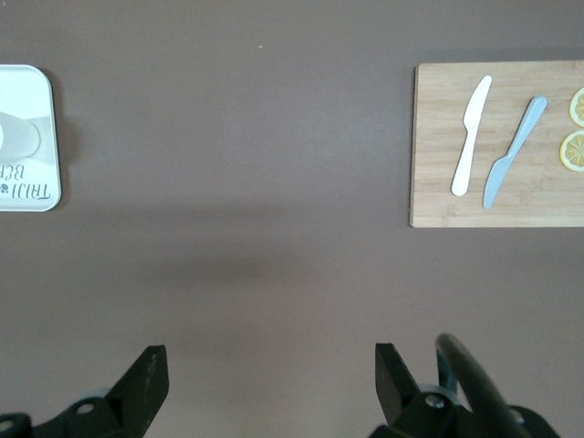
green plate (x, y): Green plate not found.
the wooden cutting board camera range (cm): 52
